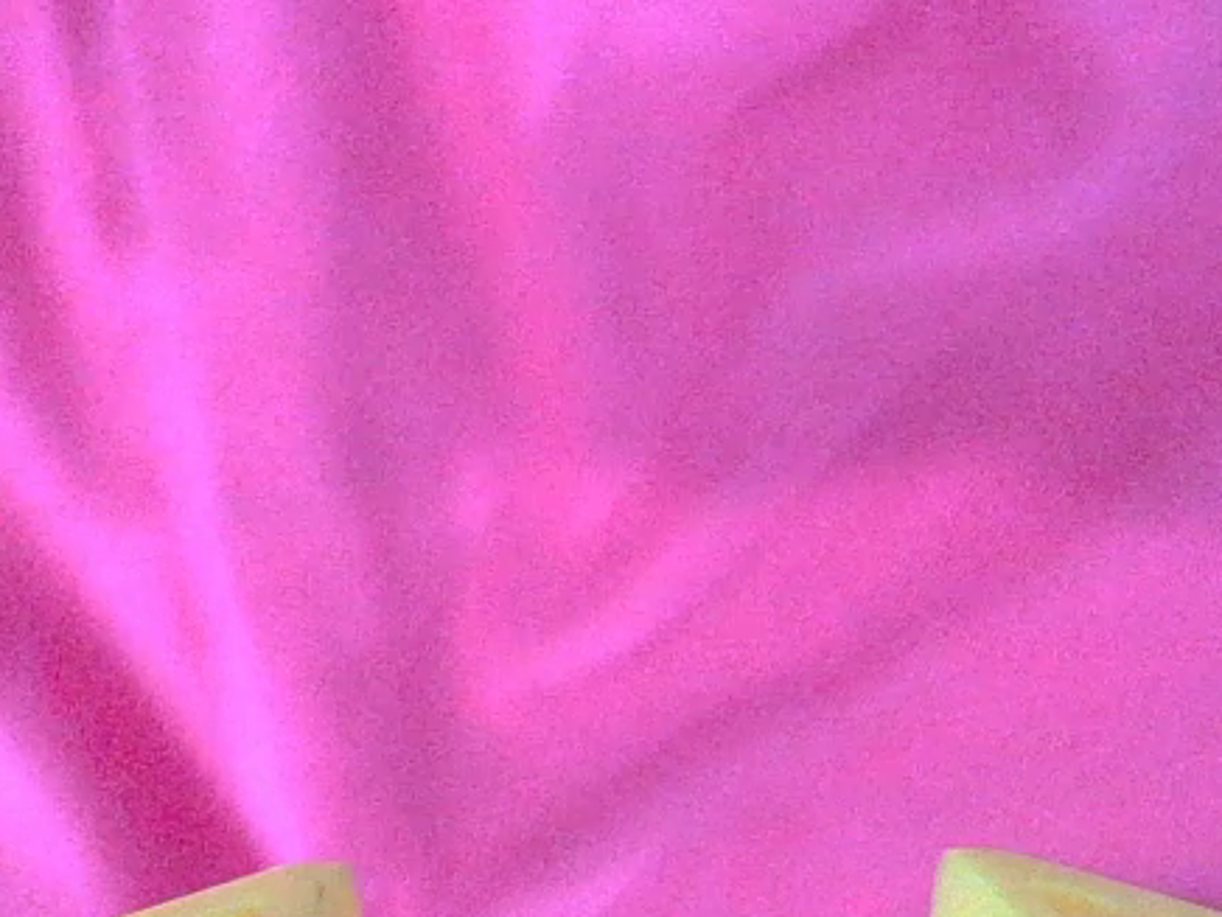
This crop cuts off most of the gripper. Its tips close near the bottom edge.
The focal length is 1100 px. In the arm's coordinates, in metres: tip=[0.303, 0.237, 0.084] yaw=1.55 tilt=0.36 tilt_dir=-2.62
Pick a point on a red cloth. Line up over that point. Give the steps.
Red cloth: at (629, 388)
Where the gripper would land: (735, 668)
Offset right in the image ≈ -0.015 m
Offset up in the image ≈ 0.041 m
Image right, in the arm's axes = (cos(yaw), sin(yaw)) = (cos(1.55), sin(1.55)) = (0.021, 1.000)
Image up, in the arm's axes = (-sin(yaw), cos(yaw)) = (-1.000, 0.021)
Move = offset right * image right + offset up * image up = -0.015 * (0.021, 1.000) + 0.041 * (-1.000, 0.021) = (-0.041, -0.014) m
New position = tip + move = (0.303, 0.237) + (-0.041, -0.014) = (0.262, 0.223) m
Distance to move = sqrt((-0.041)^2 + (-0.014)^2) = 0.043 m
Lined up before the move (within 0.02 m)? 0.043 >= 0.02, so no
